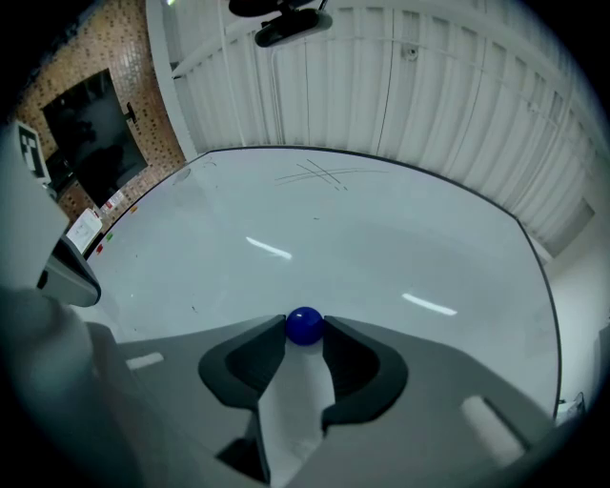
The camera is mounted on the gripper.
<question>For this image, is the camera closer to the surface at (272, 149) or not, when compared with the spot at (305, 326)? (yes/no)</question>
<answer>No.</answer>
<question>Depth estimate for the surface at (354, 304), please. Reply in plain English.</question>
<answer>The depth is 11.2 cm.</answer>
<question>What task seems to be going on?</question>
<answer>Picking up or moving a small blue ball</answer>
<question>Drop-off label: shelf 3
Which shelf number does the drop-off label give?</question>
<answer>Shelf 3</answer>
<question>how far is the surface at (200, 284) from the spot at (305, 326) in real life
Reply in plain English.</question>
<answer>The distance is about 11.7 cm.</answer>
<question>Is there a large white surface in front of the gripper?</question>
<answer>Yes, a large white surface is in front of the gripper.</answer>
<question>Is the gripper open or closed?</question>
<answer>Closed on an object</answer>
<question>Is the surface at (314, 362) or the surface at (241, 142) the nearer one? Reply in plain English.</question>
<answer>The surface at (314, 362) is nearer the lens.</answer>
